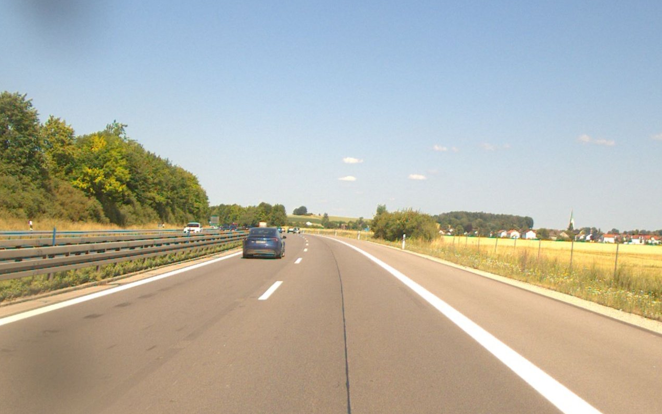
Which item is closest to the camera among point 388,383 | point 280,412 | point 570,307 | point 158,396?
point 280,412

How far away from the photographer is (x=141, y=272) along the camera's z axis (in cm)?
2718

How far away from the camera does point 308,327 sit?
41.7ft

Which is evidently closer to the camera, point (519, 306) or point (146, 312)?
point (146, 312)

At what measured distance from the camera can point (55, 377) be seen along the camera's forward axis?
335 inches

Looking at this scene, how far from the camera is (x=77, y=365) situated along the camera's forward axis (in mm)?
9317

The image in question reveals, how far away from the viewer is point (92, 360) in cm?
958

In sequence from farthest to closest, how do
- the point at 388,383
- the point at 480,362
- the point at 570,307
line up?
the point at 570,307
the point at 480,362
the point at 388,383

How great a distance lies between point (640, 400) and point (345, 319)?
270 inches

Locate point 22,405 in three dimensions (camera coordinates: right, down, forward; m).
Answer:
(-2.62, 1.61, 7.26)

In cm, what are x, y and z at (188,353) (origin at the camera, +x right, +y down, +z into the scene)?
(-169, 167, 1011)

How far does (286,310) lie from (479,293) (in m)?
5.89

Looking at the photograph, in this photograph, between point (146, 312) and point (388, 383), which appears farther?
point (146, 312)

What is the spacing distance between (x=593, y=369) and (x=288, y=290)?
38.1 ft

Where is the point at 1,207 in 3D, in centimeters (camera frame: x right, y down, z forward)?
(-2623, 5, 6856)

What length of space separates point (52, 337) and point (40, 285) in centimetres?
753

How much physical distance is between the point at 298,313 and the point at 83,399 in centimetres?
742

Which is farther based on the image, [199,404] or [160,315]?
[160,315]

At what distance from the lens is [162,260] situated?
3185 centimetres

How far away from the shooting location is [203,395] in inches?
301

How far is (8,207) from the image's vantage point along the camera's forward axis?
70.9 m

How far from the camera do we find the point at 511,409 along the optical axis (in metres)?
7.06

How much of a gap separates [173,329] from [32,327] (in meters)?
2.12
